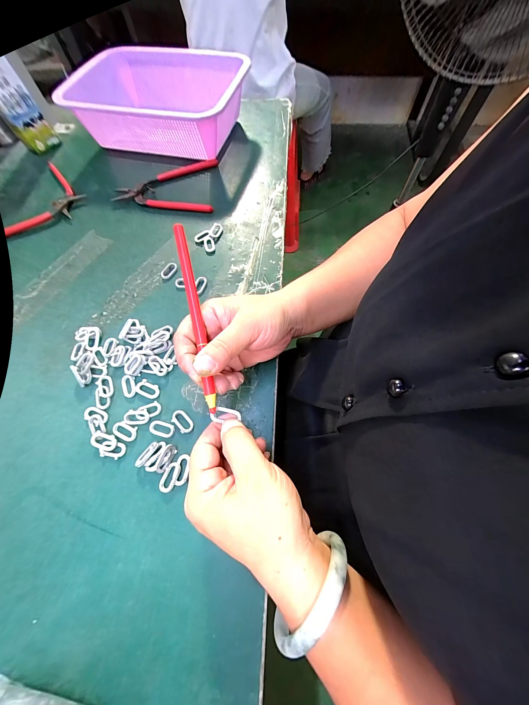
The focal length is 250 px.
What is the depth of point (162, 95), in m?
0.37
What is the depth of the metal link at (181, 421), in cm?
24.6
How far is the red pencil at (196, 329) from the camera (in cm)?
20.8
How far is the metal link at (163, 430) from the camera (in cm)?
24.4
